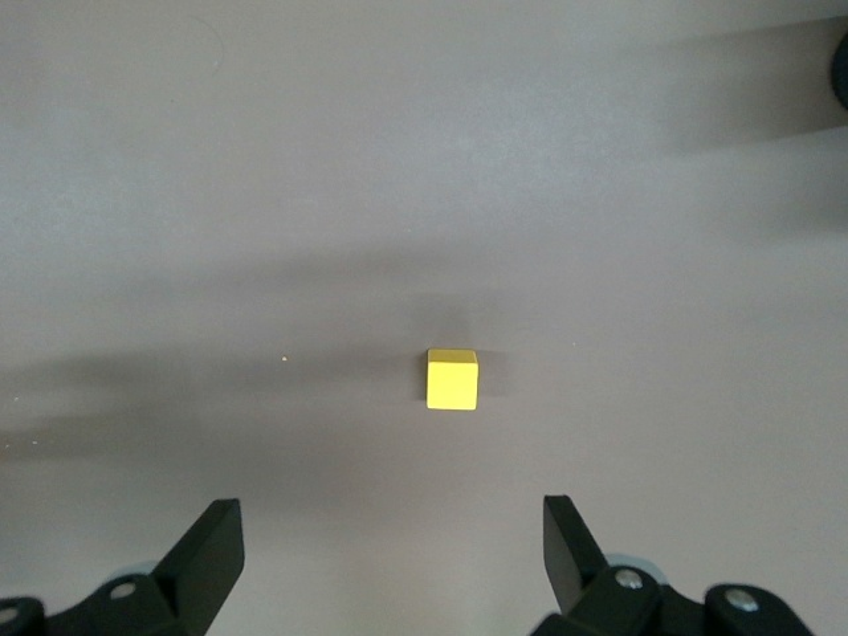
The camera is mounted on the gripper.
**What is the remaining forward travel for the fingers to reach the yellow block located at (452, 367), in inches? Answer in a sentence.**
The remaining forward travel before the fingers are even with the yellow block located at (452, 367) is 13.7 inches.

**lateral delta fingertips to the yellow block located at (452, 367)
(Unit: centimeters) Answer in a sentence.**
The left/right gap between the gripper fingers and the yellow block located at (452, 367) measures 3.9 centimeters to the right.

